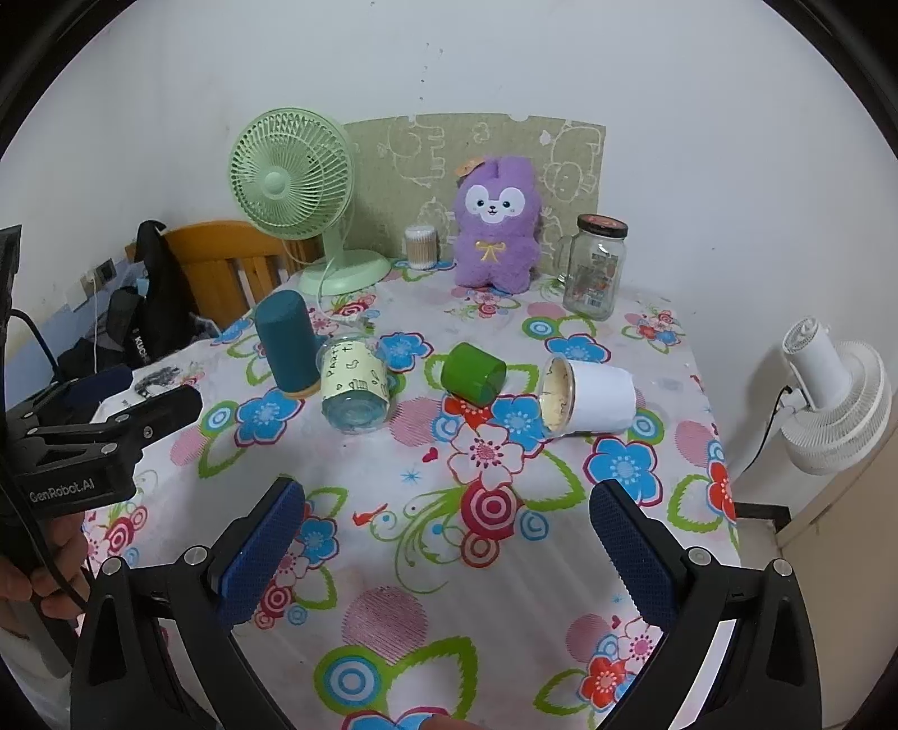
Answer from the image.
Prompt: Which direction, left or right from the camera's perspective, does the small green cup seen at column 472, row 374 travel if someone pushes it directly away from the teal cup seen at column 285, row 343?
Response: right

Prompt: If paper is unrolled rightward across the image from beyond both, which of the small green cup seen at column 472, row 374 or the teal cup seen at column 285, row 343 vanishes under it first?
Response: the teal cup

